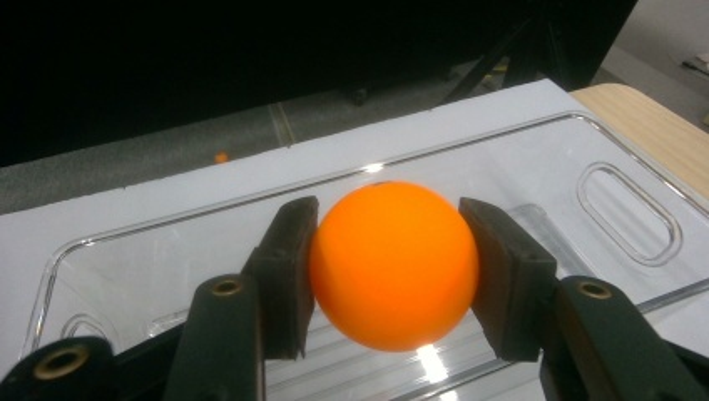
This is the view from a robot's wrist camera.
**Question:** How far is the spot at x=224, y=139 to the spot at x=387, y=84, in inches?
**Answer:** They're about 26.0 in apart.

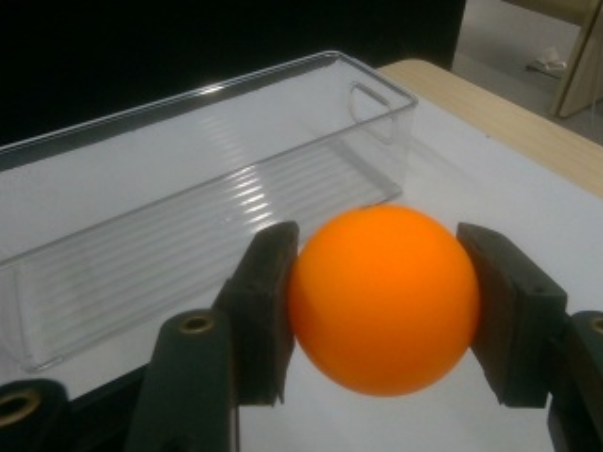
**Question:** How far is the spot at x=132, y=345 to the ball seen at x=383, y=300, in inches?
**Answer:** They're about 7.8 in apart.

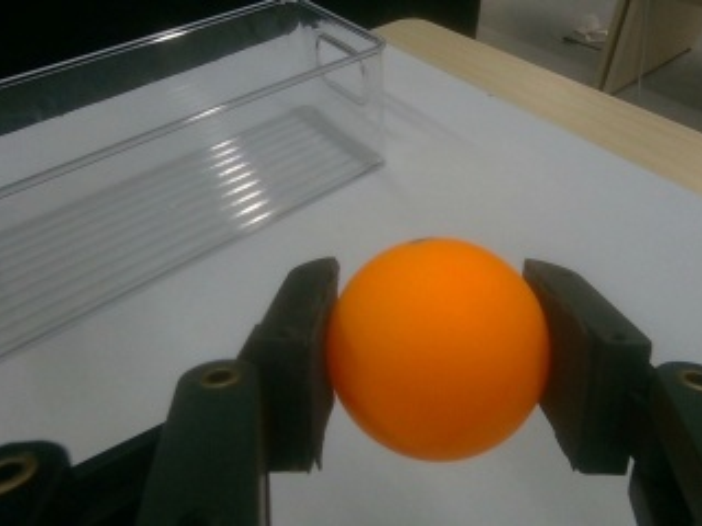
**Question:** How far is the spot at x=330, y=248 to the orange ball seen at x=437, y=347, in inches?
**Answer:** They're about 7.3 in apart.

